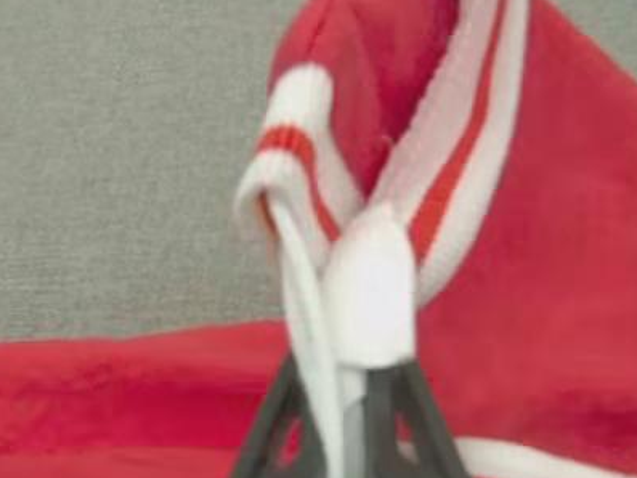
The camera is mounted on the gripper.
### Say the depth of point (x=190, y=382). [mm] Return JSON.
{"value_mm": 205}

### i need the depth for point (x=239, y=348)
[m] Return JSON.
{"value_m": 0.211}

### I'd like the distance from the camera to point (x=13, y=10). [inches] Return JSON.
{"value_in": 14.3}

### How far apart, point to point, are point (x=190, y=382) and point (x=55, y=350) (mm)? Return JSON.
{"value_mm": 43}

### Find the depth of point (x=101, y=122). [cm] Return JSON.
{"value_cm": 30.1}

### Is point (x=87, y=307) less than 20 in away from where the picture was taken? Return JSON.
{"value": true}

